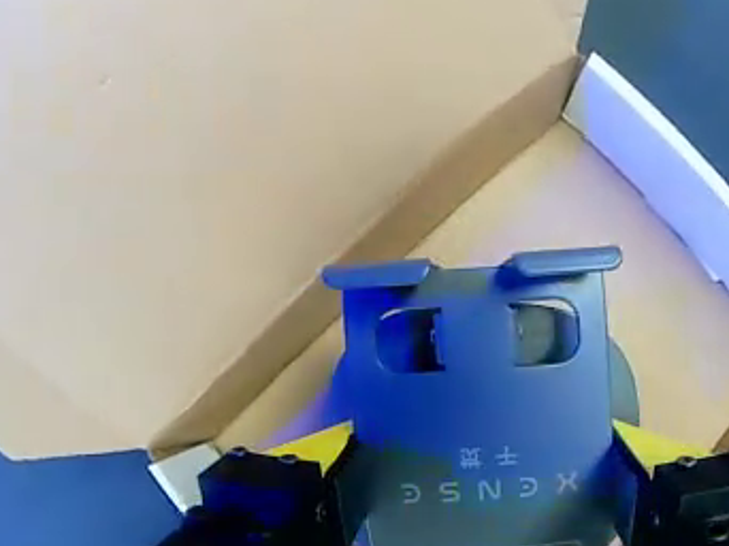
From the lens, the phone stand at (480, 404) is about 85 mm away.
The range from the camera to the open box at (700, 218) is 114 mm.
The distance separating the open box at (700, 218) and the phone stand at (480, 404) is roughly 99 mm.
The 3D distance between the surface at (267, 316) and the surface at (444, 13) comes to 89 mm.
